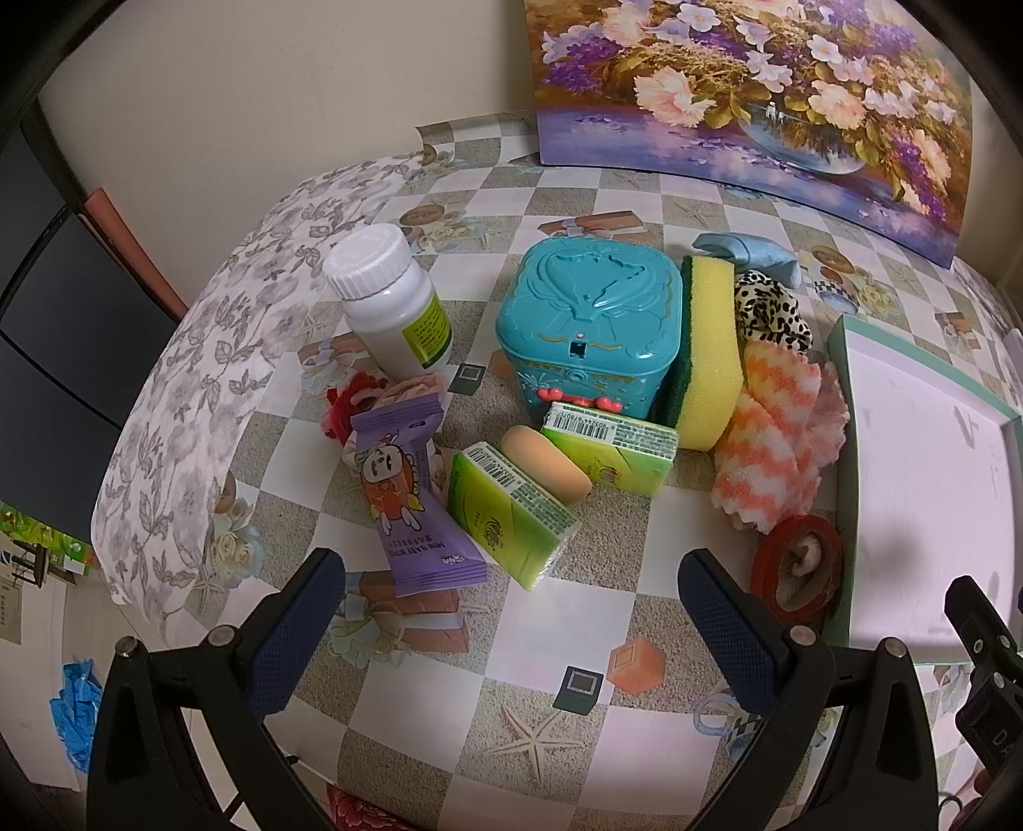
In a left-right flipped copy of this picture, which side would the black-and-white spotted scrunchie be on relative to the purple wet-wipe packet at (428, 549), left or right? Left.
Does the black-and-white spotted scrunchie come before or after the image centre in a left-to-right scan? After.
Someone sees this photo directly on a screen. Which half, right or left, should they look at to find the orange-and-white fluffy cloth at (786, 428)? Right.
Would shoving the red tape roll rightward bring it closer to the middle of the picture? No.
Two claims: the red tape roll is to the left of the purple wet-wipe packet at (428, 549), or the red tape roll is to the right of the purple wet-wipe packet at (428, 549), from the camera's view. Which direction appears in the true claim: right or left? Right.
